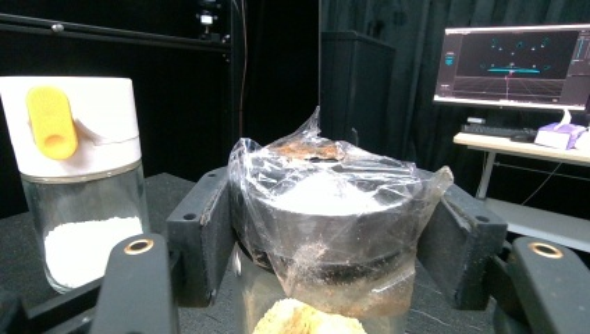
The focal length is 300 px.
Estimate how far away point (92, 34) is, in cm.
89.5
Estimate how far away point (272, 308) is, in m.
0.072
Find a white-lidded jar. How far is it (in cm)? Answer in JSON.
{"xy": [70, 114], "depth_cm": 13.8}
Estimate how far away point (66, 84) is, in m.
0.137
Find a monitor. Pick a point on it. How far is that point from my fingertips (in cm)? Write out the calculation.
Where the fingertips would meet: at (318, 190), depth ≈ 11.2 cm
Monitor: at (516, 67), depth ≈ 135.1 cm
Ahead = object depth - fingertip depth = 135.1 - 11.2 = 123.9 cm
Right of the fingertips ≈ 99.9 cm
Down from the fingertips ≈ -46.2 cm
Distance = sqrt(ahead^2 + right^2 + down^2) = sqrt(123.9^2 + 99.9^2 + (-46.2)^2) = 165.7 cm
